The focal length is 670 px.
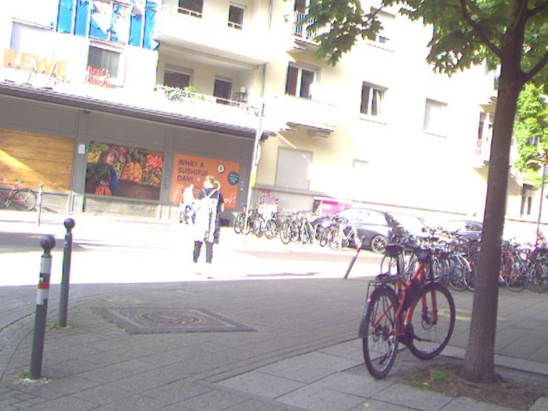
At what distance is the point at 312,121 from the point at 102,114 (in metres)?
8.18

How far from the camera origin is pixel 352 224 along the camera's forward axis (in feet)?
75.9

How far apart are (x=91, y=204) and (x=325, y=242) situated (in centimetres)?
811

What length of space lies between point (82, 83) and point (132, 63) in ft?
6.26

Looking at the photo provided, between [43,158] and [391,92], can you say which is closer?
[43,158]

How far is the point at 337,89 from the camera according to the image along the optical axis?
2900cm

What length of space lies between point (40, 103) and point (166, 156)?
4.55 metres

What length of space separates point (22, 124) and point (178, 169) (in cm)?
546

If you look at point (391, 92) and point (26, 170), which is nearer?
point (26, 170)

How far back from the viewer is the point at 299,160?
28.2m

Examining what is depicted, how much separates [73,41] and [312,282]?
48.4 feet

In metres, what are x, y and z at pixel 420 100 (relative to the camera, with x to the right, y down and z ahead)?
(7.02, -4.82, 31.57)

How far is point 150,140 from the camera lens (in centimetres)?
2468

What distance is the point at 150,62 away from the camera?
24645 mm

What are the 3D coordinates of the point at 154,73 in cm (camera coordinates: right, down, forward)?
(-422, -454, 2471)

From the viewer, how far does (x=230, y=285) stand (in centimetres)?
1038

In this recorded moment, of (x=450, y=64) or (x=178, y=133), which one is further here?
(x=178, y=133)

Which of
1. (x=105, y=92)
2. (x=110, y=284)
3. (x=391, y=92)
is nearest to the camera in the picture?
(x=110, y=284)

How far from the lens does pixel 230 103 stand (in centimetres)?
2795

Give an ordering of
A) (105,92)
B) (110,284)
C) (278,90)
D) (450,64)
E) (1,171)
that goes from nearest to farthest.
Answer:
(450,64) < (110,284) < (1,171) < (105,92) < (278,90)

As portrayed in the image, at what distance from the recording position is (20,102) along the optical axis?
2237cm

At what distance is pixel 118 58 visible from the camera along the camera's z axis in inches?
951

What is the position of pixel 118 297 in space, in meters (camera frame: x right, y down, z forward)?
(-1.79, 1.04, 8.08)
